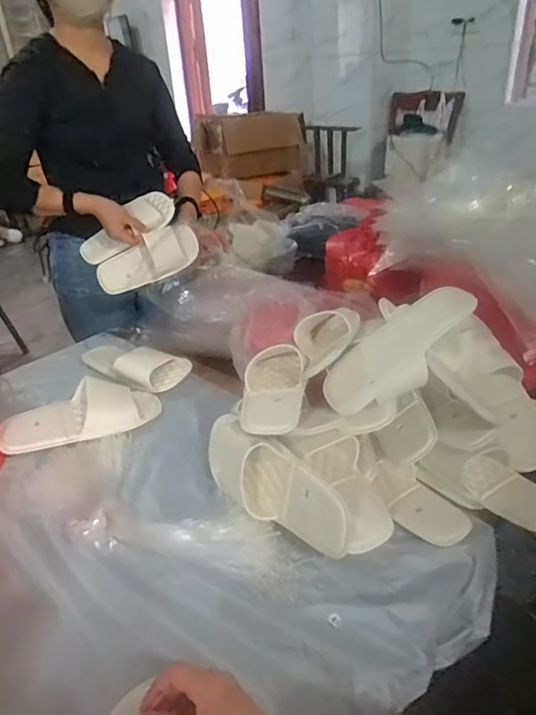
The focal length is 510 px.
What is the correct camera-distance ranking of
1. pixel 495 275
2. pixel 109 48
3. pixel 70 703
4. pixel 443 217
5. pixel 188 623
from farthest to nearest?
pixel 109 48 → pixel 443 217 → pixel 495 275 → pixel 188 623 → pixel 70 703

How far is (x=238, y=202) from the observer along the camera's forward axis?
5.209 feet

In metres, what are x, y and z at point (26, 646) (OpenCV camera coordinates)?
(-0.270, 0.323, 0.571)

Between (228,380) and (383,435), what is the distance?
16.74 inches

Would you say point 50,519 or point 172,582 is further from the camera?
point 50,519

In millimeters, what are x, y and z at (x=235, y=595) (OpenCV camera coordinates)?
(-38, 278, 596)

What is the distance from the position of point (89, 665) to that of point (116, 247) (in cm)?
86.1

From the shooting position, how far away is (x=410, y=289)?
3.310ft

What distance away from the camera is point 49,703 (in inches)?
20.38

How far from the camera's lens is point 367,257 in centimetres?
128.0

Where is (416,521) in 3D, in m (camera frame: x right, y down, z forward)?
(0.195, 0.215, 0.669)

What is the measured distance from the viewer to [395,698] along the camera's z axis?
50.6 cm

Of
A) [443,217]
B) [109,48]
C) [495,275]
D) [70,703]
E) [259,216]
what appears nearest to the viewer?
[70,703]

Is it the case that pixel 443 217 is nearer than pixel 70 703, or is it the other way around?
pixel 70 703

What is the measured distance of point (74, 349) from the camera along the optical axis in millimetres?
1193

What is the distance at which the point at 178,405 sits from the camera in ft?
3.090

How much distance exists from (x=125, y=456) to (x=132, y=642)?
1.044 ft

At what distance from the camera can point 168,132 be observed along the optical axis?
132.5cm

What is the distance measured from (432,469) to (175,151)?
1.051m

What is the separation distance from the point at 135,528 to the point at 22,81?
990mm

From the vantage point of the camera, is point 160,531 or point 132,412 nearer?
point 160,531

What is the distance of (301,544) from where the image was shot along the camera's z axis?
65.2 centimetres

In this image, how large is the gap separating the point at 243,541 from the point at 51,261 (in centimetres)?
95.2
